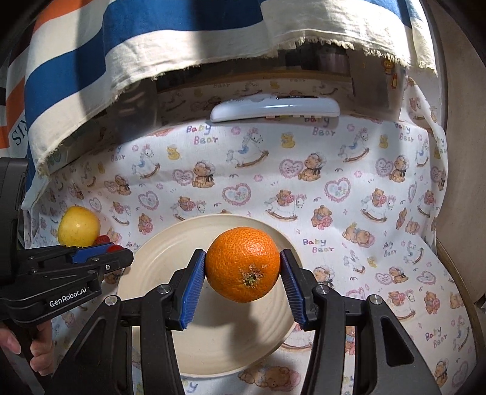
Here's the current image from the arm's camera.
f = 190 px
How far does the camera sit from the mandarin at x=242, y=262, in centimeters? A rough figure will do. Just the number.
10
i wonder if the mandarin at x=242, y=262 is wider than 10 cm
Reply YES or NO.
NO
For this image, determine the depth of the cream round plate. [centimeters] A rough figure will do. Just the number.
13
